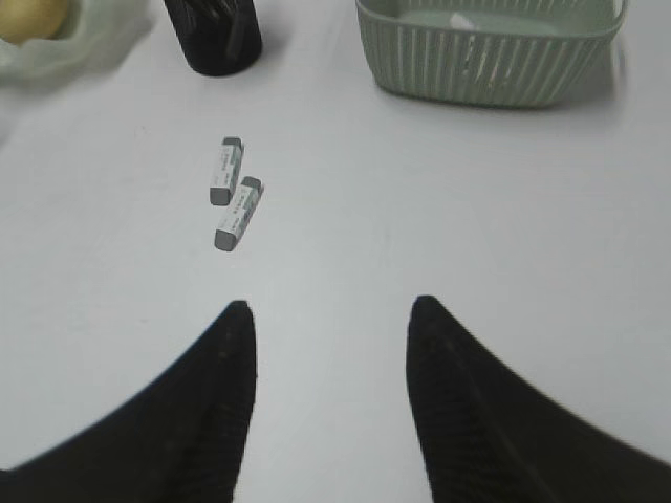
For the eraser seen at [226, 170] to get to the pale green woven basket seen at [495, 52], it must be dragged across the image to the right.
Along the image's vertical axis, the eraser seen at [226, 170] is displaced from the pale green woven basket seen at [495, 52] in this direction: down.
